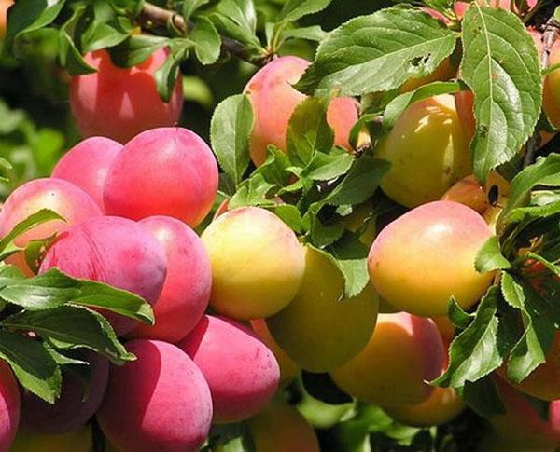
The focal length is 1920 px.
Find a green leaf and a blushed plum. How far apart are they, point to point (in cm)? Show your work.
Green leaf: pixel (500, 85), depth ≈ 66.4 cm
Blushed plum: pixel (112, 259), depth ≈ 63.2 cm
Offset across the image ≈ 14.4 cm
Depth offset = 66.4 − 63.2 = 3.2 cm
Straight-line distance = √(offset across the image² + depth offset²) = √(14.4² + 3.2²) = 14.8 cm
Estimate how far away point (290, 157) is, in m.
0.721
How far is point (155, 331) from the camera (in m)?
0.659
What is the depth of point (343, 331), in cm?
70.3
